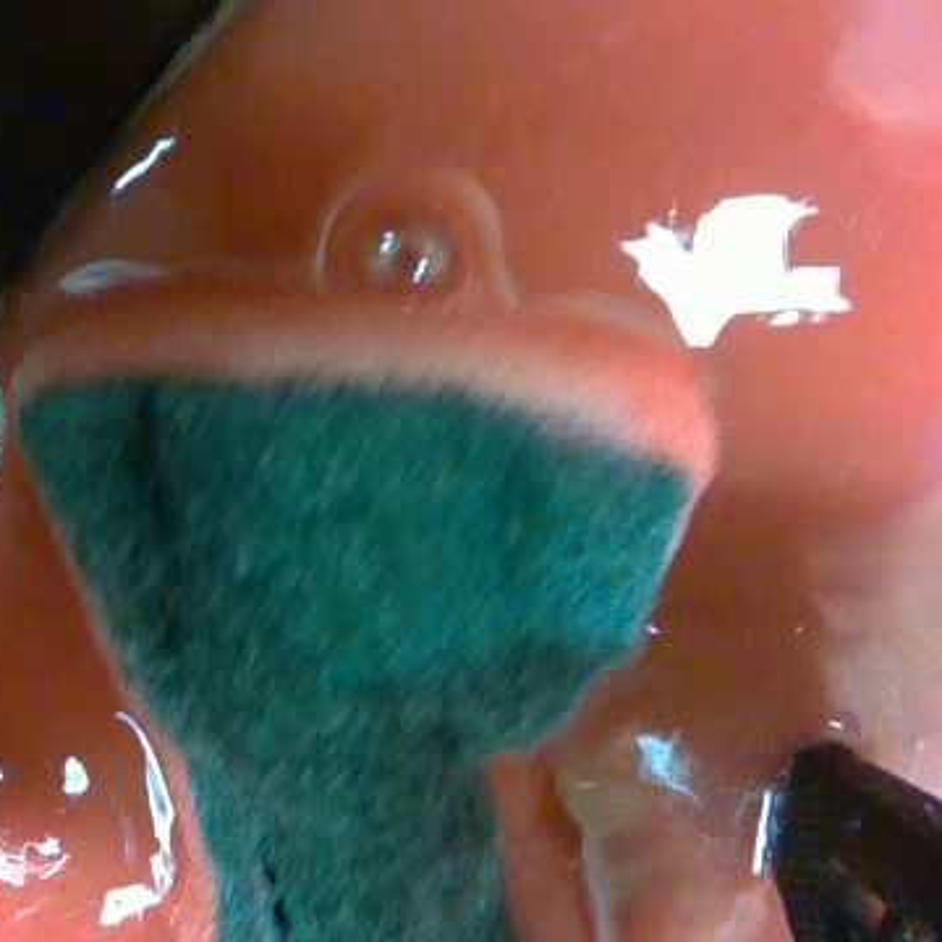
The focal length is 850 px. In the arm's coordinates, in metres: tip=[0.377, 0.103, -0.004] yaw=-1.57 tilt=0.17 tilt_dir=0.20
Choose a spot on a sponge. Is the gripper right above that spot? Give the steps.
Sponge: at (372, 553)
Going straight down, the gripper lands at: (352, 774)
Offset right in the picture ~ 0.003 m
Offset up in the picture ~ 0.030 m
Picture right, in the arm's axes = (cos(yaw), sin(yaw)) = (cos(-1.57), sin(-1.57)) = (0.001, -1.000)
Picture up, in the arm's axes = (-sin(yaw), cos(yaw)) = (1.000, 0.001)
Move = offset right * picture right + offset up * picture up = 0.003 * (0.001, -1.000) + 0.030 * (1.000, 0.001) = (0.030, -0.003) m
Target = tip + move = (0.377, 0.103) + (0.030, -0.003) = (0.407, 0.100) m
Length of the move = sqrt(0.030**2 + (-0.003)**2) = 0.030 m
Lined up (within 0.02 m)? 0.030 >= 0.02, so no
